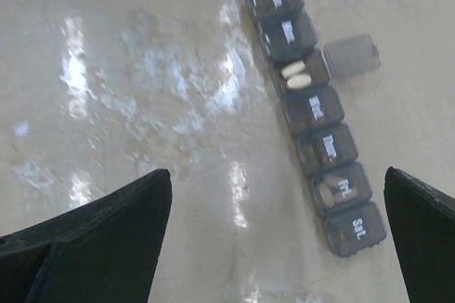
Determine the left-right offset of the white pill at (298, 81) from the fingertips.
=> right 1.4cm
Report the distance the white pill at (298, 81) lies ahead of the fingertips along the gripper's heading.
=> ~11.8cm
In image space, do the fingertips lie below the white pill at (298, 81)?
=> yes
